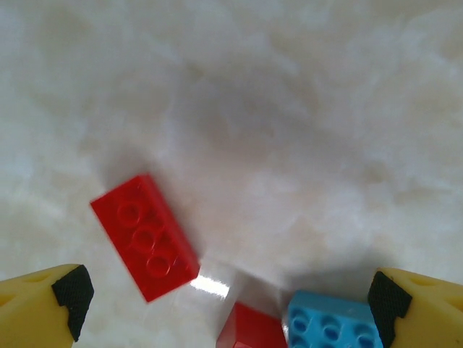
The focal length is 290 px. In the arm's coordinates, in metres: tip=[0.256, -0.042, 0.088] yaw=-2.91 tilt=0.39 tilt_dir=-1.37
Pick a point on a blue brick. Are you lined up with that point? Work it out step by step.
Blue brick: at (333, 326)
Spot straight below the gripper: (227, 224)
Offset right in the picture ≈ 0.053 m
Offset up in the picture ≈ -0.045 m
Picture right, in the arm's axes = (cos(yaw), sin(yaw)) = (cos(-2.91), sin(-2.91)) = (-0.973, -0.230)
Picture up, in the arm's axes = (-sin(yaw), cos(yaw)) = (0.230, -0.973)
Move = offset right · picture right + offset up · picture up = 0.053 · (-0.973, -0.230) + (-0.045) · (0.230, -0.973) = (-0.062, 0.032) m
Goal = tip + move = (0.256, -0.042) + (-0.062, 0.032) = (0.194, -0.010) m
Distance to move = √((-0.062)² + 0.032²) = 0.070 m
Lined up (within 0.02 m)? 0.070 ≥ 0.02, so no
